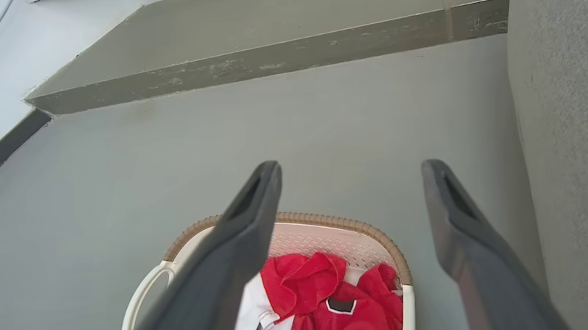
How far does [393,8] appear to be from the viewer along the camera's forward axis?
1.781 feet

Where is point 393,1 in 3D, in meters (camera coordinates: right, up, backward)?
(0.162, 0.267, -0.551)

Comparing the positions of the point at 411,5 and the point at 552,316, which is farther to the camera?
the point at 411,5

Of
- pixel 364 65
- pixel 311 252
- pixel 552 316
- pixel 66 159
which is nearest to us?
pixel 552 316

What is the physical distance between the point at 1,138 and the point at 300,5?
827mm

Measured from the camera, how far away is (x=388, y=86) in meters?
0.57

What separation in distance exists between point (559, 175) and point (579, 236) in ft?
0.15

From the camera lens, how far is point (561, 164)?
20.4 cm

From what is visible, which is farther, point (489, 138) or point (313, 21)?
point (313, 21)

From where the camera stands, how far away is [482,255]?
2.85 inches

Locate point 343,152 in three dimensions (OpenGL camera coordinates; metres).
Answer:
(0.077, 0.019, -0.550)

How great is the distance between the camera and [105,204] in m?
0.73

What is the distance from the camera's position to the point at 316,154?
1.875 ft

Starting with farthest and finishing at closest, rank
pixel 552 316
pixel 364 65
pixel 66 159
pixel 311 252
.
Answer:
pixel 66 159 > pixel 364 65 > pixel 311 252 > pixel 552 316

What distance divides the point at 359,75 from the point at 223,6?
35.5 centimetres

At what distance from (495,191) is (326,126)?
0.906 ft

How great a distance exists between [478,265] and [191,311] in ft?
0.19

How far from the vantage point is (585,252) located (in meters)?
0.18

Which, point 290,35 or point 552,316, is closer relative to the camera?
point 552,316

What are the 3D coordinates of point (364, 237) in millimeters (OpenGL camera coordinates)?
(72, -74, -358)

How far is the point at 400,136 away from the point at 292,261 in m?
0.24

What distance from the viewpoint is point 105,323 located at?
0.60 m

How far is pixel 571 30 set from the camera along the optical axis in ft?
0.61
